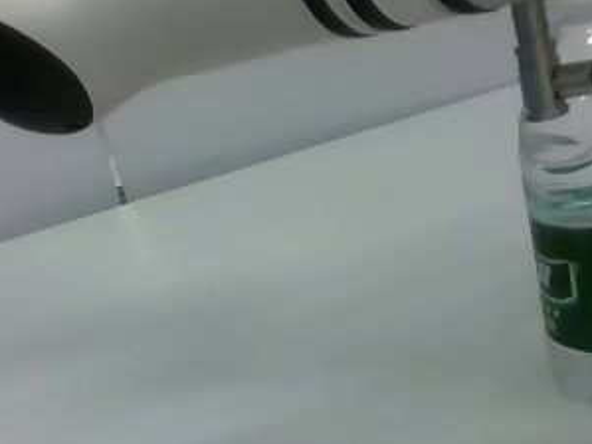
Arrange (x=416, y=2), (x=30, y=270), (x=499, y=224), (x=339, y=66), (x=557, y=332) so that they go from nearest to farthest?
(x=416, y=2)
(x=557, y=332)
(x=499, y=224)
(x=30, y=270)
(x=339, y=66)

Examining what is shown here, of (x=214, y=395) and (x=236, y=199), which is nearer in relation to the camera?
(x=214, y=395)

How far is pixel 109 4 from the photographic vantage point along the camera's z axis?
1.281ft

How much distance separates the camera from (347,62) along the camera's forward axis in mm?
894

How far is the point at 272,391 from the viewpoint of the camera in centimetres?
55.8

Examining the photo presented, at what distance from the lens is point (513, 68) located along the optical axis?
3.041ft

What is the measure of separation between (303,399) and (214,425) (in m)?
0.042

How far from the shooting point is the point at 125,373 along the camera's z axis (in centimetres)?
61.1

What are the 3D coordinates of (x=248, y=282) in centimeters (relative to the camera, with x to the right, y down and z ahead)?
(-2.7, 3.5, 68.6)

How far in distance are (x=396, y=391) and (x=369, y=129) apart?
0.399 metres

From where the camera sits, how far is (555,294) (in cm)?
47.2

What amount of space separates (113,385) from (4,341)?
0.111 meters

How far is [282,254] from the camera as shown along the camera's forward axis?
71.4 cm

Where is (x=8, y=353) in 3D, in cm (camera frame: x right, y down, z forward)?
(-16.0, 7.4, 66.6)

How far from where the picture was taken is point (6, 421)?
1.940 feet

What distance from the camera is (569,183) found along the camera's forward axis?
44.9 centimetres

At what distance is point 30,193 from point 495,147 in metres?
0.329

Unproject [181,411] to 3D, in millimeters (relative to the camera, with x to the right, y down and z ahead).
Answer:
(-54, 89, 561)

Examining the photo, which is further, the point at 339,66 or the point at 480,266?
the point at 339,66

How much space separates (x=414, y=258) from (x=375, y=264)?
0.022 meters

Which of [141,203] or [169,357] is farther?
[141,203]

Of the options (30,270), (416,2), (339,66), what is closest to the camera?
(416,2)

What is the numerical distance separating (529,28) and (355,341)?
0.737 feet
